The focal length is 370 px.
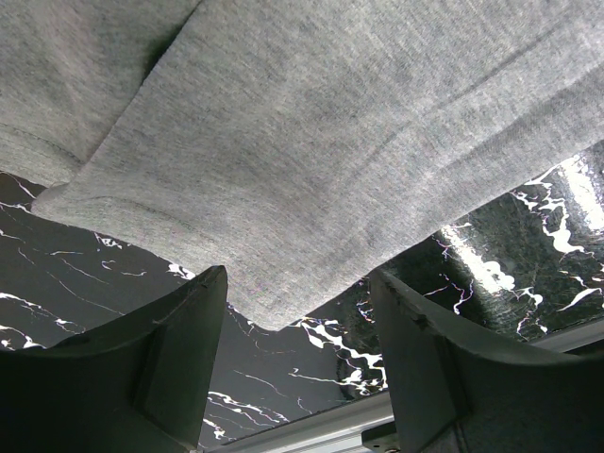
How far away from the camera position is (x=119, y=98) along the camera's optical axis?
0.419 feet

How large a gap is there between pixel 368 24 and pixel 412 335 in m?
0.095

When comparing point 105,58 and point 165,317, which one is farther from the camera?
point 105,58

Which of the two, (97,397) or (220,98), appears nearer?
(97,397)

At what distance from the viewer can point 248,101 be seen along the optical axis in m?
0.132

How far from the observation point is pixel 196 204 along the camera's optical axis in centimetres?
16.2

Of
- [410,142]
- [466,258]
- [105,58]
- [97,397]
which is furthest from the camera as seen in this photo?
[466,258]

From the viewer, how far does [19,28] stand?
116 millimetres

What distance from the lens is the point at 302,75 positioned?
12.6 cm

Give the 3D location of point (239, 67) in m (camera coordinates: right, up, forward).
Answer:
(-0.022, 0.055, 0.124)

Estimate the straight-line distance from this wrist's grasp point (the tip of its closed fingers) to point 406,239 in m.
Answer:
0.058

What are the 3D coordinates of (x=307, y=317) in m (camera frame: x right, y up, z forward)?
(0.002, -0.052, 0.219)

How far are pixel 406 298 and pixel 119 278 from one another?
15.9cm

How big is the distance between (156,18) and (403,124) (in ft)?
0.297

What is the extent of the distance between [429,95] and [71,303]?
0.724 feet

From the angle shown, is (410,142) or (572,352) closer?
(410,142)

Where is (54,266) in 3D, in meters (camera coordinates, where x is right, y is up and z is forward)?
(-0.133, -0.020, 0.195)

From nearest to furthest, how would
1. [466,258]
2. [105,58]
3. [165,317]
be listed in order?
[165,317] → [105,58] → [466,258]

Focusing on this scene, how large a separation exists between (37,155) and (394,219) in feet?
0.500

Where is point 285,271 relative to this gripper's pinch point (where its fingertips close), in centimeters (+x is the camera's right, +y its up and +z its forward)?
(-0.7, -0.2, 4.0)

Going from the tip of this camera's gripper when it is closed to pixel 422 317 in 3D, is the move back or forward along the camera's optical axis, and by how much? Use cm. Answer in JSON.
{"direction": "back", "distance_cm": 5.6}

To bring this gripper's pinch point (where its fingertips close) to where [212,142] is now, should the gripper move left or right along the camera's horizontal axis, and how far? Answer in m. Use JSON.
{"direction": "left", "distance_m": 0.033}

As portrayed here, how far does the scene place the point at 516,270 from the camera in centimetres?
18.8

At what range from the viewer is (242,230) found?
0.174 meters

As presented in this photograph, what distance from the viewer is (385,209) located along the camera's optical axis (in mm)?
163

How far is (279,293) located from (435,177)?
10.0cm

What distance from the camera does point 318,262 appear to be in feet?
0.608
